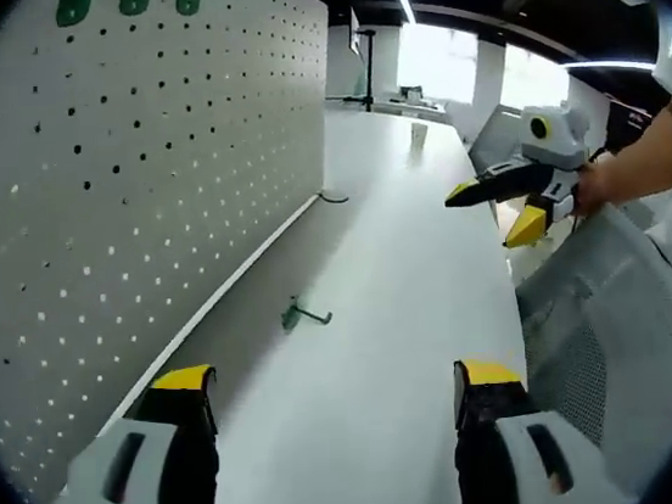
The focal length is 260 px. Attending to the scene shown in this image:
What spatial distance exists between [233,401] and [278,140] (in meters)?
0.303

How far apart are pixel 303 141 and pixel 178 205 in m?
0.245

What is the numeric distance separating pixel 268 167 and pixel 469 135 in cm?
577.8

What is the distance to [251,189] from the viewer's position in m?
0.289

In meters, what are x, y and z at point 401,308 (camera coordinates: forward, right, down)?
(0.276, 0.072, 0.063)

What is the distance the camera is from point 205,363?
20.8 cm

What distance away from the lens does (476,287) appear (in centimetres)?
30.2

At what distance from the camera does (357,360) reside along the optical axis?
22.4 centimetres

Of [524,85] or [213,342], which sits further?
[524,85]

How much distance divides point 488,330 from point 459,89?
5.799 m

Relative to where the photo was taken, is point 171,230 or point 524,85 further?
point 524,85

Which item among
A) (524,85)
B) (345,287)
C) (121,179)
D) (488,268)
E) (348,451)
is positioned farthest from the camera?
(524,85)

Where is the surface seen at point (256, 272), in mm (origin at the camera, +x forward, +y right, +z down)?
(316, -101, 26)

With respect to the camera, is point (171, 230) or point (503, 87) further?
point (503, 87)

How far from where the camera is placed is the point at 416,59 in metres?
3.977

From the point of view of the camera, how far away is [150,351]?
7.19 inches

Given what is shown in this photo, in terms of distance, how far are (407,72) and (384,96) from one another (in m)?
1.511

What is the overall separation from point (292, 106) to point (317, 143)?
0.114m

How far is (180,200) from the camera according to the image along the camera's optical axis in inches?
7.62

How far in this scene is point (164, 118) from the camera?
14.7cm

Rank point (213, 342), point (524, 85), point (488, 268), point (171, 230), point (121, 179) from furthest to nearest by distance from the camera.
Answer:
point (524, 85) → point (488, 268) → point (213, 342) → point (171, 230) → point (121, 179)

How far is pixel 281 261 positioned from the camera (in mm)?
334

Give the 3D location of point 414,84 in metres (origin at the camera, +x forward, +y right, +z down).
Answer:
(4.277, 1.614, -3.402)
